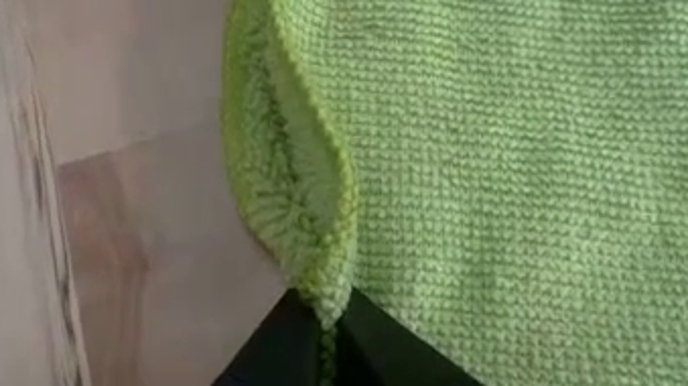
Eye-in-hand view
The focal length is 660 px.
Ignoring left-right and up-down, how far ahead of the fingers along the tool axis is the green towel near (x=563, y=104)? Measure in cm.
2.0 cm
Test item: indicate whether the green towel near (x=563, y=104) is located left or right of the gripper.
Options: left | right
right
